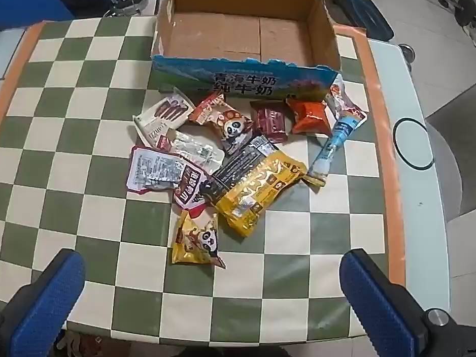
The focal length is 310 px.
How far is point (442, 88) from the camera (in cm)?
158.2
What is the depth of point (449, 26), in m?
1.893
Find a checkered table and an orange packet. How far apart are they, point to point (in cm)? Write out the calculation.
Checkered table: pixel (87, 130), depth: about 56.4 cm
Orange packet: pixel (308, 116), depth: about 54.7 cm
Gap across the image: about 41.7 cm
Depth gap = 56.4 - 54.7 = 1.7 cm
Distance = sqrt(gap across the image^2 + depth gap^2) = sqrt(41.7^2 + 1.7^2) = 41.7 cm
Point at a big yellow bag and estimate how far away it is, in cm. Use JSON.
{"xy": [257, 191], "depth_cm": 51.1}
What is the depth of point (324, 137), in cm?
58.6
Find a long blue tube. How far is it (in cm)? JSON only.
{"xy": [333, 145], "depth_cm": 56.9}
